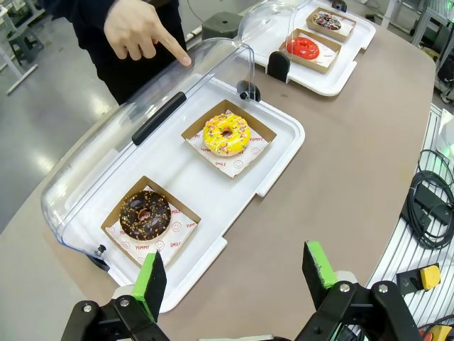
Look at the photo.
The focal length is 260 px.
Operator: Hooking the chocolate donut at (145, 209) and towing it rightward across the picture would take it which way, toward the centre or away from the centre?
Robot: toward the centre
Operator: If the yellow donut at (228, 131) were slid straight toward the chocolate donut at (145, 209), would it move left or right across the image?
Robot: left
